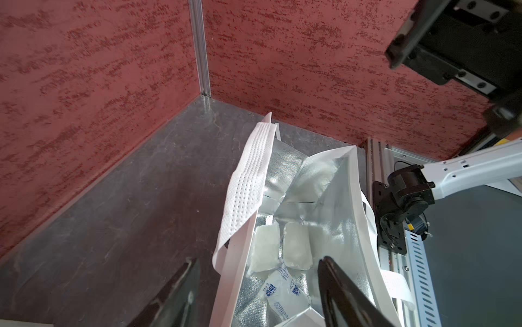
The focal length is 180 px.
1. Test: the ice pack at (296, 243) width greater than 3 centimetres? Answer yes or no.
Yes.
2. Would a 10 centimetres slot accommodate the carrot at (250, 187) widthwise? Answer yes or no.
I can't answer that: there isn't a carrot in the photo.
